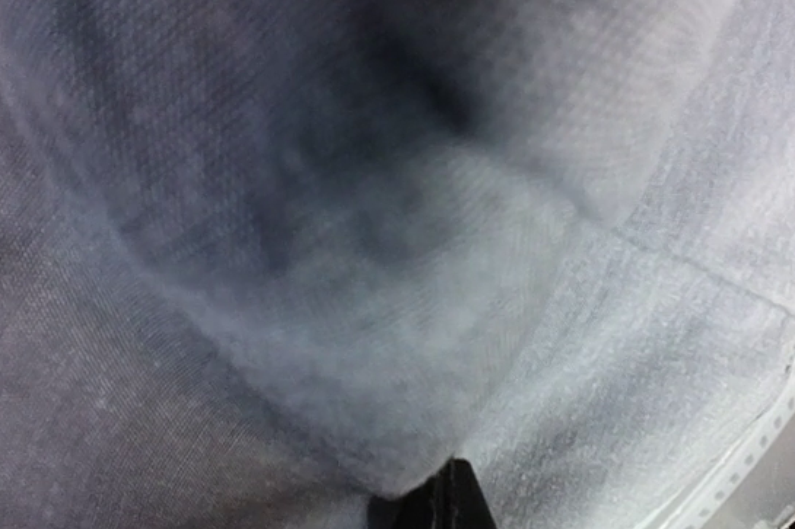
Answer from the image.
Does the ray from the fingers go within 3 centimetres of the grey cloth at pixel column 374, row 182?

No

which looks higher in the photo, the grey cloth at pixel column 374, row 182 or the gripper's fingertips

The grey cloth at pixel column 374, row 182

